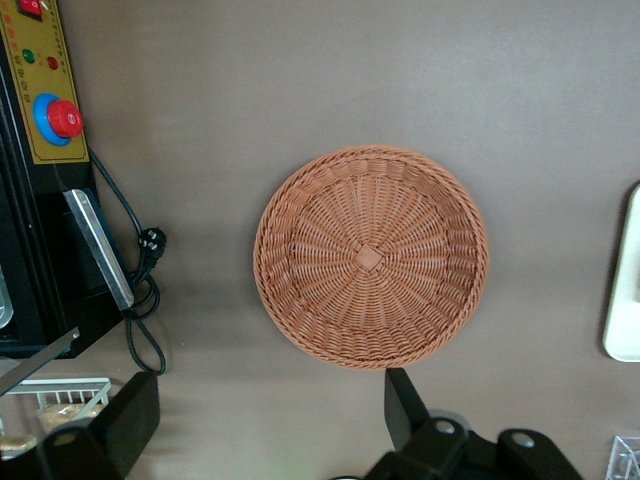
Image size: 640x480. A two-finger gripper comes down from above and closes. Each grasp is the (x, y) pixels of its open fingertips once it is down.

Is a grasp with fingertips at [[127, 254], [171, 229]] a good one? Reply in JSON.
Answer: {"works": false, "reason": "blocked"}

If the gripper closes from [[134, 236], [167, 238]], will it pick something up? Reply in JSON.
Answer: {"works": true}

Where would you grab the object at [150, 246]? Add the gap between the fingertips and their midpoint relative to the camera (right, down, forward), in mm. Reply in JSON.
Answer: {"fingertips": [[133, 245], [169, 249]], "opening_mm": 51, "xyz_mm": [-237, 3, 536]}

